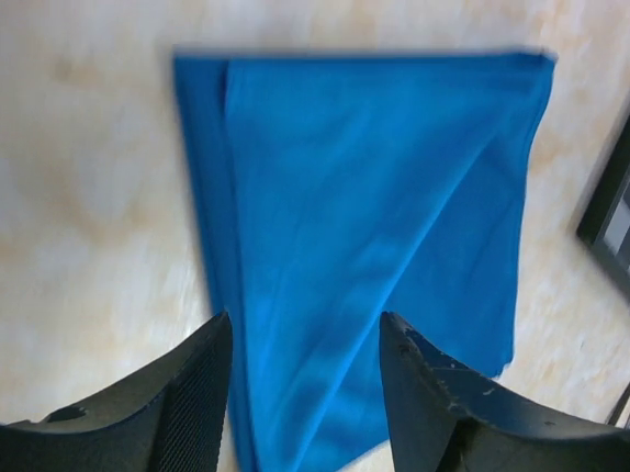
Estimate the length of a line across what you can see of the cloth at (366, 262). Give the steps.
Actual size ~ 23.5 cm
Edges: (364, 59), (368, 449)
Apparent size = sqrt((368 - 364)**2 + (449 - 59)**2) = 390 px
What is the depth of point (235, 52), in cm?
20.6
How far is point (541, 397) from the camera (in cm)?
44.4
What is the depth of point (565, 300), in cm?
42.7
